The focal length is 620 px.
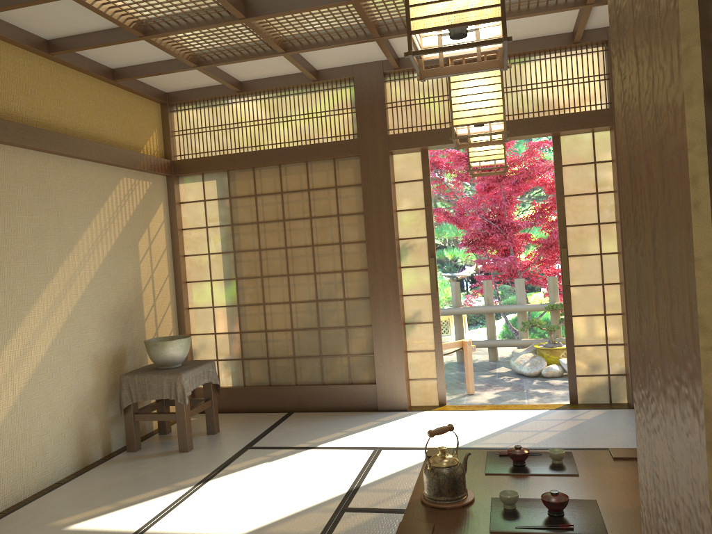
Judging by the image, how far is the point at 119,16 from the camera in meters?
3.80

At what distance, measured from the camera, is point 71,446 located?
4.30m

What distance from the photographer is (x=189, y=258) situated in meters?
5.82

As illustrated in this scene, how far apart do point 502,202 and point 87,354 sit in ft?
17.5

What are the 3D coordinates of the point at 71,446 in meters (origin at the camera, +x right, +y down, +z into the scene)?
(-1.98, 1.25, 4.29)

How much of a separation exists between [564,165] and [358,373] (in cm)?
249

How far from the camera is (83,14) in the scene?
3858 millimetres

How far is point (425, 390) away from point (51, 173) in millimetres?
3439

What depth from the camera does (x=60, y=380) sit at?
424 cm

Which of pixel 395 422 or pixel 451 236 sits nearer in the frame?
pixel 395 422

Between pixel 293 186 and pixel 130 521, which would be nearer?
pixel 130 521

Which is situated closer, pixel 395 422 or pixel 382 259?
pixel 395 422

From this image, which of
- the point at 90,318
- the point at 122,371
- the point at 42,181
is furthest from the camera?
the point at 122,371

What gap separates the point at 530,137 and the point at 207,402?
133 inches

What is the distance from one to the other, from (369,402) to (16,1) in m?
3.88

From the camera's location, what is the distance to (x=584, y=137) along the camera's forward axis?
5056 millimetres

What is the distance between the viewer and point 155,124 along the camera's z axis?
5623 millimetres

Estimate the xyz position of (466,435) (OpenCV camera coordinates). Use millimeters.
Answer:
(802, 1219, 4458)

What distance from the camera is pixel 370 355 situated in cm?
543

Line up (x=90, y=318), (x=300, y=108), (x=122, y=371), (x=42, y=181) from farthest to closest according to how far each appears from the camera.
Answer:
(x=300, y=108)
(x=122, y=371)
(x=90, y=318)
(x=42, y=181)

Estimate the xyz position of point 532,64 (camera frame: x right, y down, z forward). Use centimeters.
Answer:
(144, -165, 503)

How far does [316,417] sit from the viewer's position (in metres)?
5.27

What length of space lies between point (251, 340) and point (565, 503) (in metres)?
3.86
